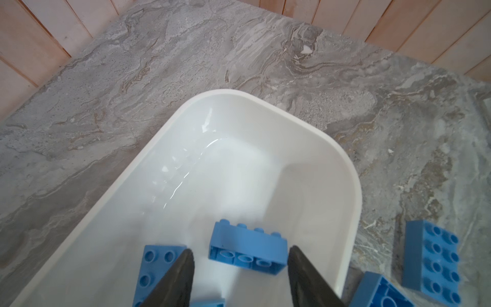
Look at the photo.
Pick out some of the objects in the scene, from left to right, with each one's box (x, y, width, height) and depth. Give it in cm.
- white plastic tray: [12, 90, 350, 217]; 20.4 cm
- blue toy brick: [132, 245, 54, 62]; 14.3 cm
- blue toy brick: [209, 219, 79, 56]; 13.6 cm
- blue toy brick: [349, 272, 66, 35]; 14.6 cm
- blue toy brick: [402, 220, 59, 87]; 16.2 cm

